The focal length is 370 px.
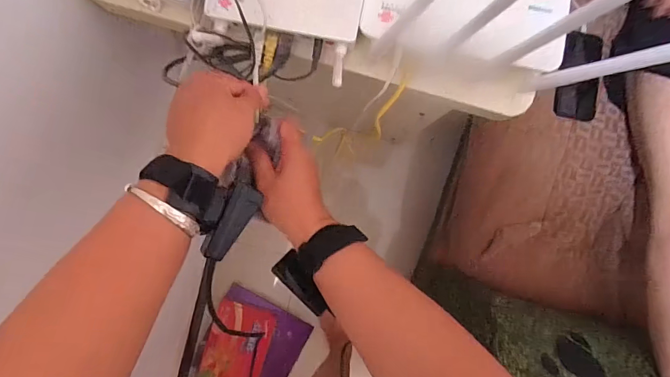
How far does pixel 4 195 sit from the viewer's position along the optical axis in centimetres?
40.9

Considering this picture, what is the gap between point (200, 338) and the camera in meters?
1.08

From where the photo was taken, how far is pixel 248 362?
1092 mm

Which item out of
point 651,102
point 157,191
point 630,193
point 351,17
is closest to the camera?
point 157,191

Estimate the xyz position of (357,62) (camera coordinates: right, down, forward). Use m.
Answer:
(0.024, -0.134, 0.396)

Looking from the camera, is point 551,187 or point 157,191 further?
point 551,187

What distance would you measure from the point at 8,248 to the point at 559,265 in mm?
847

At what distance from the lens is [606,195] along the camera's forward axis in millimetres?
729

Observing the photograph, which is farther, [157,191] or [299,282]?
[299,282]

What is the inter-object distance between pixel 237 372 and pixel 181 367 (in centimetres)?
15.5

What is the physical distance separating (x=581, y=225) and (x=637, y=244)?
105mm

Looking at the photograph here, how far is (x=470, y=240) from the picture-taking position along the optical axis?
28.57 inches

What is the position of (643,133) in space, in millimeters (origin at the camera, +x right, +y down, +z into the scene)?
(558, -100, 677)

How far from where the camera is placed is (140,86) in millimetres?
538

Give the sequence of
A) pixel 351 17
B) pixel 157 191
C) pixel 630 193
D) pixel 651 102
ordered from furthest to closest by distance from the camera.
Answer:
pixel 630 193 > pixel 651 102 > pixel 351 17 > pixel 157 191

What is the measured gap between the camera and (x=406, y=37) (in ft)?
1.18

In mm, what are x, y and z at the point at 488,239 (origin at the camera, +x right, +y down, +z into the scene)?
(280, 93, 683)

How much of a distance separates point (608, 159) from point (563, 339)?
0.38 m

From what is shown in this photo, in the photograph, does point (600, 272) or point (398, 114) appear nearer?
point (600, 272)

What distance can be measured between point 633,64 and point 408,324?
10.30 inches

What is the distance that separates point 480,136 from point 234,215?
1.812 feet

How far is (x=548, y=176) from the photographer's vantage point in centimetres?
71.3

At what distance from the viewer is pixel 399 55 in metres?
0.37
